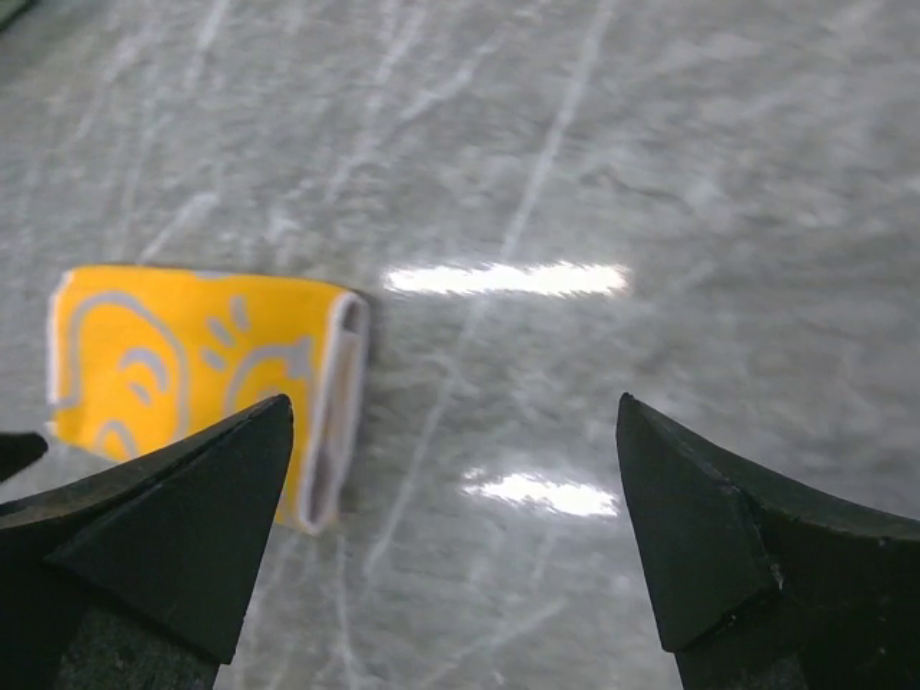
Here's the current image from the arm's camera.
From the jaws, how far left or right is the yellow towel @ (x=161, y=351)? 18.7 centimeters to the left.
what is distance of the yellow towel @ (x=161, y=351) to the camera 34.7 centimeters.
